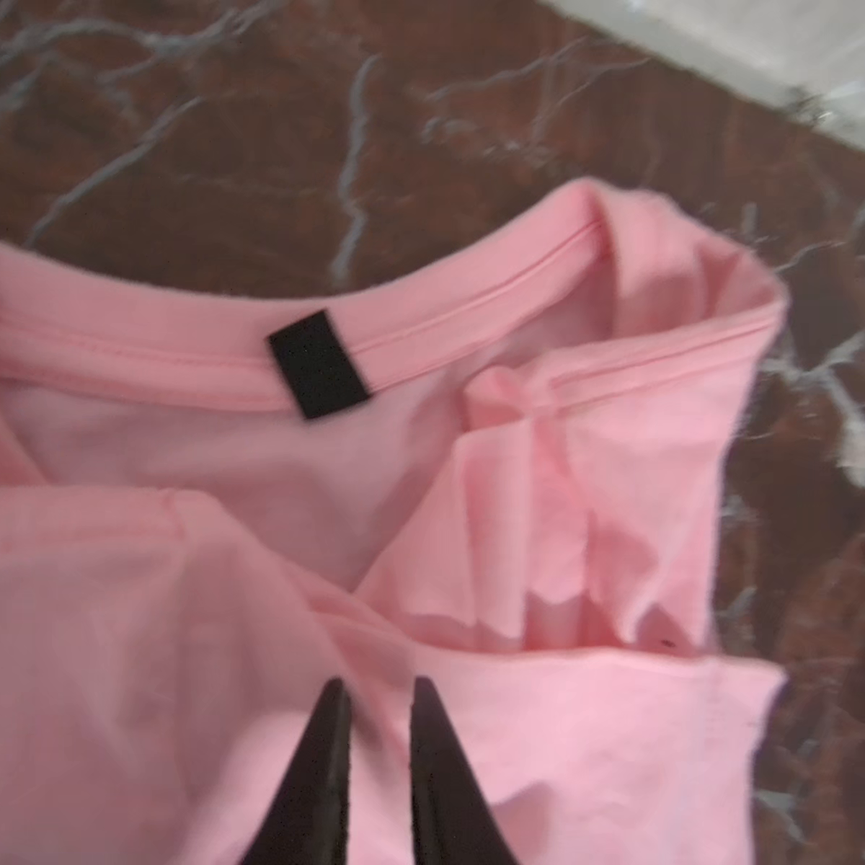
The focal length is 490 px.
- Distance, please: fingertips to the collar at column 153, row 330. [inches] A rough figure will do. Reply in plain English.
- The collar at column 153, row 330 is located 3 in from the end effector's fingertips.
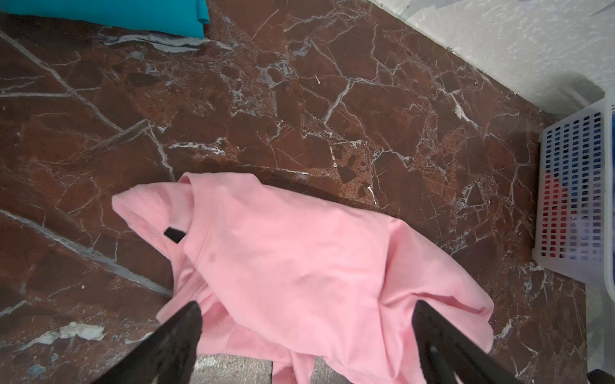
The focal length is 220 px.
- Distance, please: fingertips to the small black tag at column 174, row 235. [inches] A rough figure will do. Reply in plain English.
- The small black tag at column 174, row 235 is located 6 in from the end effector's fingertips.
